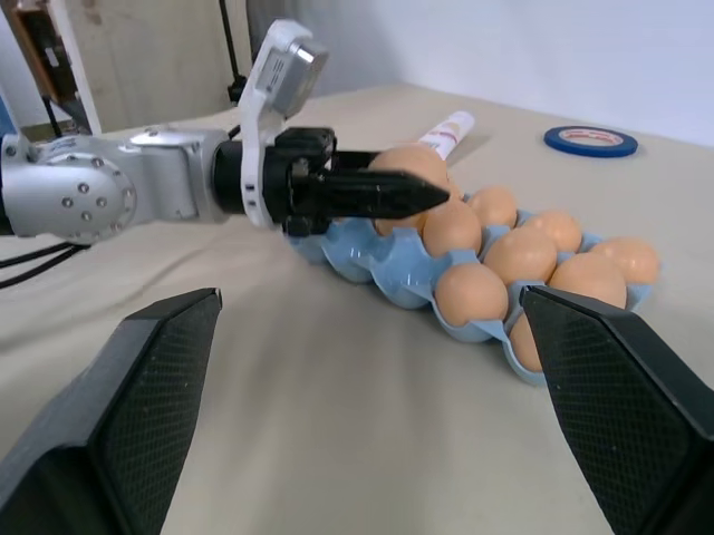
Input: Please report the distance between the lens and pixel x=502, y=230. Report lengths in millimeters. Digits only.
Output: 338
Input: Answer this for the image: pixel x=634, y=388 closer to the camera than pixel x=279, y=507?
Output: yes
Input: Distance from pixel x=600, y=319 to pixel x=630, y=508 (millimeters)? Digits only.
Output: 29
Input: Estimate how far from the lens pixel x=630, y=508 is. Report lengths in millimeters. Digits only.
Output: 66
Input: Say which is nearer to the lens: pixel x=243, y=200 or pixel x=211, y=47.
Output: pixel x=243, y=200
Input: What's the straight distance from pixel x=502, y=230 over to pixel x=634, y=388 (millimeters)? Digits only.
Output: 286
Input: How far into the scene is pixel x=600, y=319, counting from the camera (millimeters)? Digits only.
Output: 76
